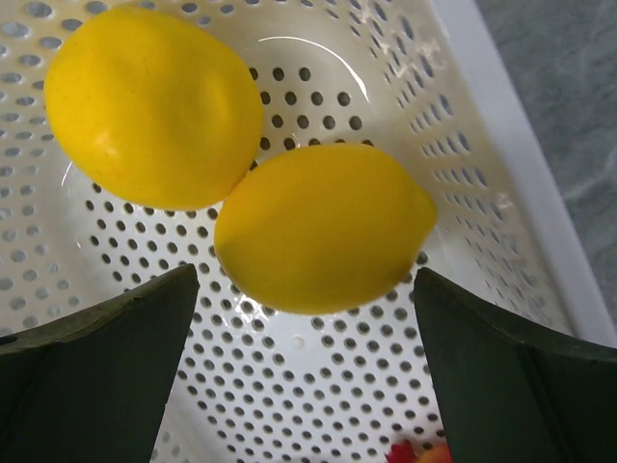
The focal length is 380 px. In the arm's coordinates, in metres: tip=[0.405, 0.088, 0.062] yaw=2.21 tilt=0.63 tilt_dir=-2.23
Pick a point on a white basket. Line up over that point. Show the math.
White basket: at (482, 145)
Going straight down, the gripper lands at: (302, 276)
Gap right in the picture ≈ 0.054 m
Gap up in the picture ≈ 0.053 m
Picture right, in the arm's axes = (cos(yaw), sin(yaw)) = (cos(2.21), sin(2.21)) = (-0.597, 0.803)
Picture up, in the arm's axes = (-sin(yaw), cos(yaw)) = (-0.803, -0.597)
Move = gap right × picture right + gap up × picture up = 0.054 × (-0.597, 0.803) + 0.053 × (-0.803, -0.597) = (-0.075, 0.012) m
New position = tip + move = (0.405, 0.088) + (-0.075, 0.012) = (0.330, 0.100) m
Length of the move = √((-0.075)² + 0.012²) = 0.076 m
Lined up before the move (within 0.02 m)? 0.076 ≥ 0.02, so no
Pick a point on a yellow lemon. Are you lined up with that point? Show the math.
Yellow lemon: at (323, 227)
Going straight down, the gripper lands at: (302, 276)
Gap right in the picture ≈ 0.010 m
Gap up in the picture ≈ 0.024 m
Picture right, in the arm's axes = (cos(yaw), sin(yaw)) = (cos(2.21), sin(2.21)) = (-0.597, 0.803)
Picture up, in the arm's axes = (-sin(yaw), cos(yaw)) = (-0.803, -0.597)
Move = gap right × picture right + gap up × picture up = 0.010 × (-0.597, 0.803) + 0.024 × (-0.803, -0.597) = (-0.025, -0.006) m
New position = tip + move = (0.405, 0.088) + (-0.025, -0.006) = (0.380, 0.082) m
Length of the move = √((-0.025)² + (-0.006)²) = 0.026 m
Lined up (within 0.02 m)? 0.026 ≥ 0.02, so no
